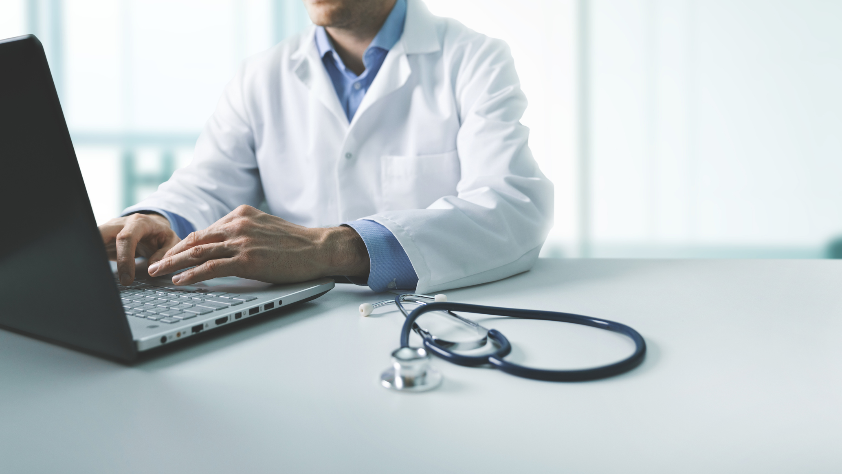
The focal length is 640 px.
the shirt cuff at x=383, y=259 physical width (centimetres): 11.7
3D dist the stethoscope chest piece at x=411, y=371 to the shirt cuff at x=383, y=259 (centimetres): 39.9
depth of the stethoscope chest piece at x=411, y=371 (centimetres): 55.1
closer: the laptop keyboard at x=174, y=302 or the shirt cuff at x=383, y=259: laptop keyboard
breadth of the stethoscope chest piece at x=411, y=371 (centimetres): 5.0
